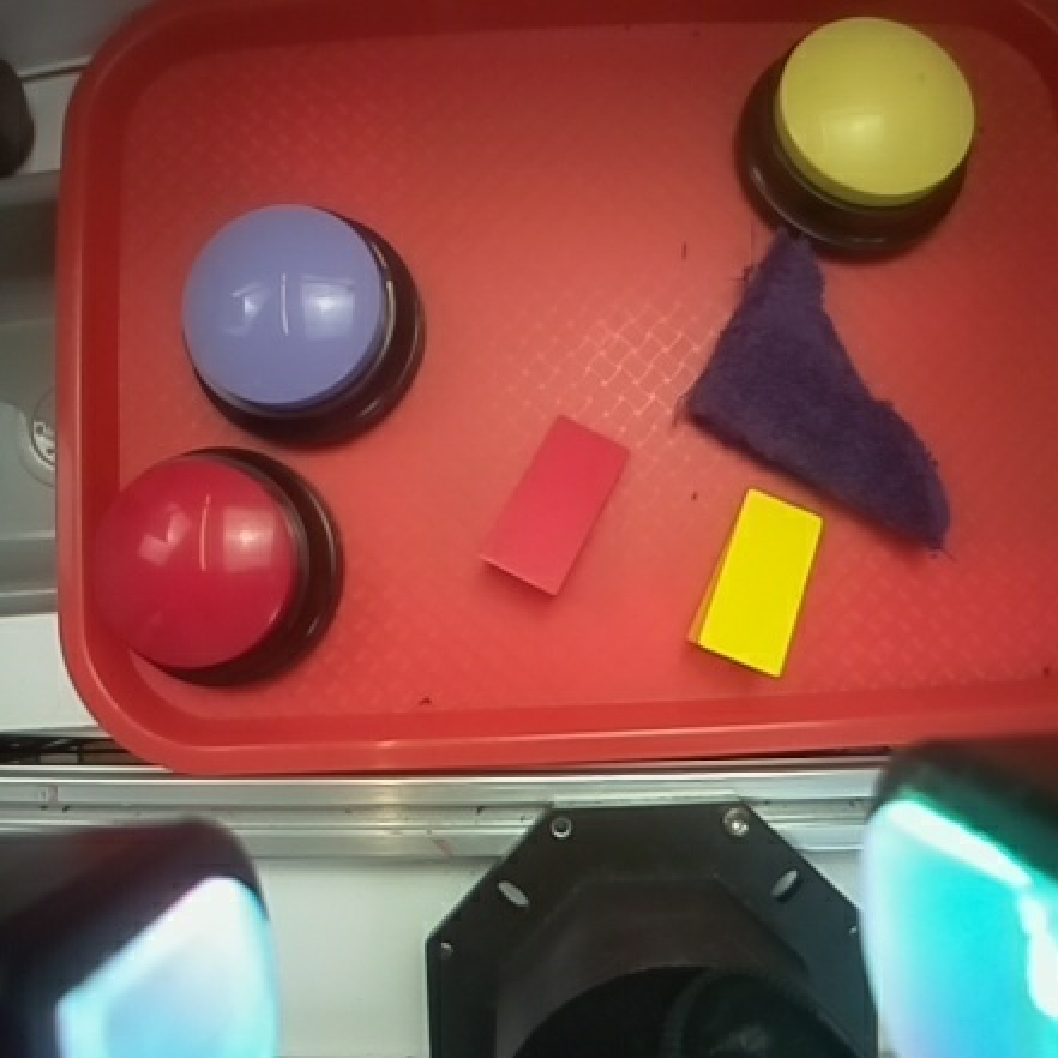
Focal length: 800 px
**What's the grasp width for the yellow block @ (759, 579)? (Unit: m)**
About 0.032m.

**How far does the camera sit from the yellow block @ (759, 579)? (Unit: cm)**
About 28.1cm.

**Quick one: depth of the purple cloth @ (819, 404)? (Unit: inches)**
About 11.0in.

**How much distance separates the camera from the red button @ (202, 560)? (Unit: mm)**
About 258mm.

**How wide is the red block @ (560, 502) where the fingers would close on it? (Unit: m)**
About 0.030m.

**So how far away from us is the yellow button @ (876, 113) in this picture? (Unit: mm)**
About 261mm.

